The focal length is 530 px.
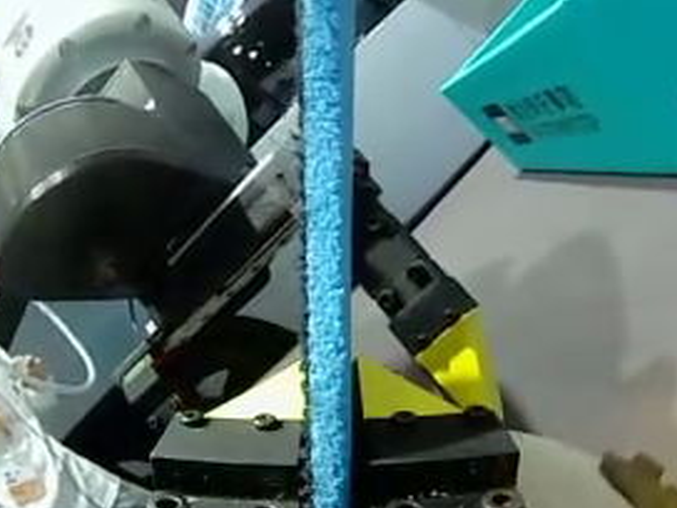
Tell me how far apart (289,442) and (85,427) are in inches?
125.58

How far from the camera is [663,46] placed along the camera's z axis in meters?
0.245

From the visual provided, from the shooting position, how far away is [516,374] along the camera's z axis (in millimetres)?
314

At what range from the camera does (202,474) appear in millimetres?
77

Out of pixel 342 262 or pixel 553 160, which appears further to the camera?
pixel 553 160

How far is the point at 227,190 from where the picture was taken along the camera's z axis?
0.571 feet

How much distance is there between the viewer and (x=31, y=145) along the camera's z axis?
13.0 cm

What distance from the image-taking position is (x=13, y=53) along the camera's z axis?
190mm

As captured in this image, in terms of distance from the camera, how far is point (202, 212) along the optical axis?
17.5cm

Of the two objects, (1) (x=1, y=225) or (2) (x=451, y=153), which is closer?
(1) (x=1, y=225)

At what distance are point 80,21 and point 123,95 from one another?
48 millimetres

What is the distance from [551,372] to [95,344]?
2744 mm

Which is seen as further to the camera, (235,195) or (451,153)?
(451,153)

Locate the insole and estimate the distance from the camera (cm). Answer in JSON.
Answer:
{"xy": [329, 46], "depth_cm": 6.4}

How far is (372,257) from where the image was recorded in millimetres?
163

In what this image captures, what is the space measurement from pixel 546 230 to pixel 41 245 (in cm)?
40.2

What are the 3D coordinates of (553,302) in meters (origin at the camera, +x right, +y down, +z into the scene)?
(0.146, 0.036, 0.339)

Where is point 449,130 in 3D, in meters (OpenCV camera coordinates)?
(0.543, -0.595, 2.494)
